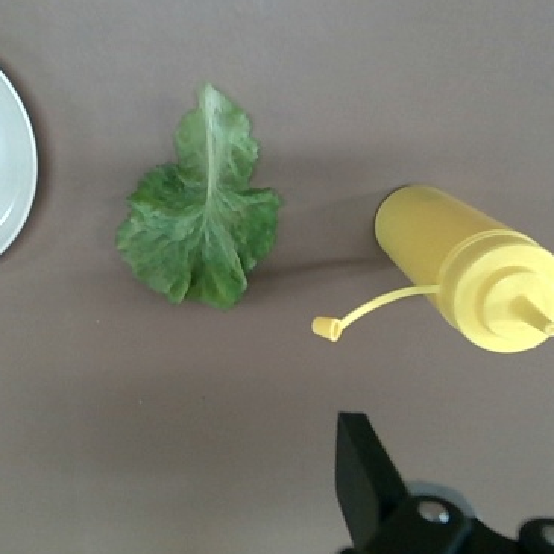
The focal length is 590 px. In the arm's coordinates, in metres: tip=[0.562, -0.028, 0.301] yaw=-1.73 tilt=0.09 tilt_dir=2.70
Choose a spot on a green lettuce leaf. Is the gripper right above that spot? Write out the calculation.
Green lettuce leaf: at (199, 229)
Where the gripper would land: (200, 215)
Offset right in the picture ≈ 0.000 m
Offset up in the picture ≈ -0.011 m
Picture right, in the arm's axes = (cos(yaw), sin(yaw)) = (cos(-1.73), sin(-1.73)) = (-0.159, -0.987)
Picture up, in the arm's axes = (-sin(yaw), cos(yaw)) = (0.987, -0.159)
Move = offset right × picture right + offset up × picture up = 0.000 × (-0.159, -0.987) + (-0.011) × (0.987, -0.159) = (-0.011, 0.002) m
Goal = tip + move = (0.562, -0.028) + (-0.011, 0.002) = (0.551, -0.026) m
Length of the move = √((-0.011)² + 0.002²) = 0.011 m
Lined up (within 0.02 m)? 0.011 < 0.02, so yes
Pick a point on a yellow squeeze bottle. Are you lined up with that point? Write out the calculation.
Yellow squeeze bottle: at (494, 283)
Where the gripper would land: (200, 215)
Offset right in the picture ≈ 0.154 m
Offset up in the picture ≈ -0.005 m
Picture right, in the arm's axes = (cos(yaw), sin(yaw)) = (cos(-1.73), sin(-1.73)) = (-0.159, -0.987)
Picture up, in the arm's axes = (-sin(yaw), cos(yaw)) = (0.987, -0.159)
Move = offset right × picture right + offset up × picture up = 0.154 × (-0.159, -0.987) + (-0.005) × (0.987, -0.159) = (-0.029, -0.151) m
Goal = tip + move = (0.562, -0.028) + (-0.029, -0.151) = (0.533, -0.179) m
Length of the move = √((-0.029)² + (-0.151)²) = 0.154 m
Lined up (within 0.02 m)? 0.154 ≥ 0.02, so no
